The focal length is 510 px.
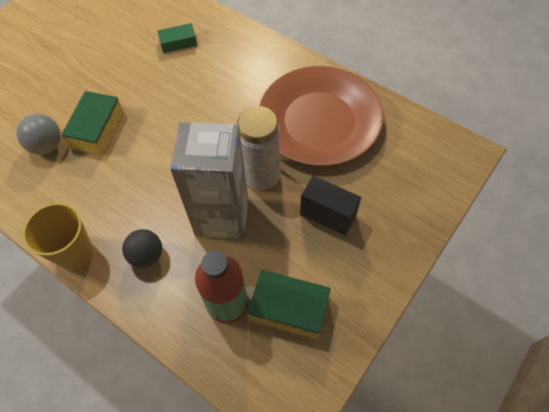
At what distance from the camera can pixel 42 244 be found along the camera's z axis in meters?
0.723

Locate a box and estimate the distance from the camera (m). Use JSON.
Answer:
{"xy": [212, 178], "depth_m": 0.620}

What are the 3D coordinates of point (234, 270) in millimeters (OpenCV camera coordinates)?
(-49, 77, 618)

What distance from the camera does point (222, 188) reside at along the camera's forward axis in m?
0.640

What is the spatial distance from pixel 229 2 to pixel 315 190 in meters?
1.400

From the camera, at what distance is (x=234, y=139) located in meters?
0.625

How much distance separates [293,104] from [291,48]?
0.135m

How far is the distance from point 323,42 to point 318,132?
1.055m

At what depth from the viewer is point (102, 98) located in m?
0.855

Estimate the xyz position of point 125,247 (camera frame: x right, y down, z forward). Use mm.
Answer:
(-209, 58, 716)

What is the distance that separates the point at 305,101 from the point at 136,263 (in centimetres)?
40.0

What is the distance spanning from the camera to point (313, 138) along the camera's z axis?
2.796ft

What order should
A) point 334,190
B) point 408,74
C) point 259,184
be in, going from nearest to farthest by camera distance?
point 334,190 < point 259,184 < point 408,74

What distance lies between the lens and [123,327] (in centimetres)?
71.2

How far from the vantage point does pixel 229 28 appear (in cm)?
98.2

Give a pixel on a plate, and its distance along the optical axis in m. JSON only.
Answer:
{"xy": [323, 114], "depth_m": 0.875}

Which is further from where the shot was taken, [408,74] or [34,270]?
[408,74]

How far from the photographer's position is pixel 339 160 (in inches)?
31.91

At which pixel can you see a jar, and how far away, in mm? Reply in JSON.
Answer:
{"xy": [261, 146], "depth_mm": 704}
